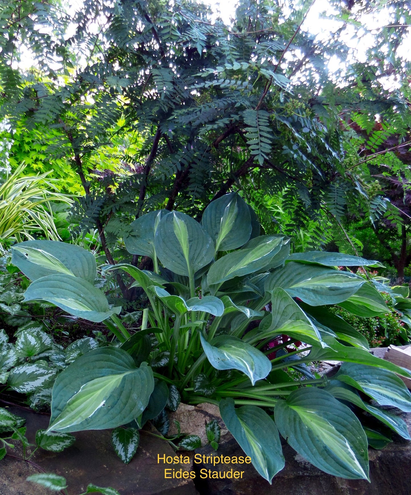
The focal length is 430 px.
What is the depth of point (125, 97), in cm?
92.6
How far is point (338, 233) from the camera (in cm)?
92.8
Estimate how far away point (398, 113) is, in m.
0.814
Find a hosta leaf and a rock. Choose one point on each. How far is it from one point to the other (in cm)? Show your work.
Hosta leaf: at (100, 391), depth ≈ 62.4 cm
Rock: at (197, 420), depth ≈ 77.3 cm
Difference across the image ≈ 17.2 cm
Depth difference = 77.3 - 62.4 = 14.9 cm
Total distance = √(difference across the image² + depth difference²) = √(17.2² + 14.9²) = 22.8 cm
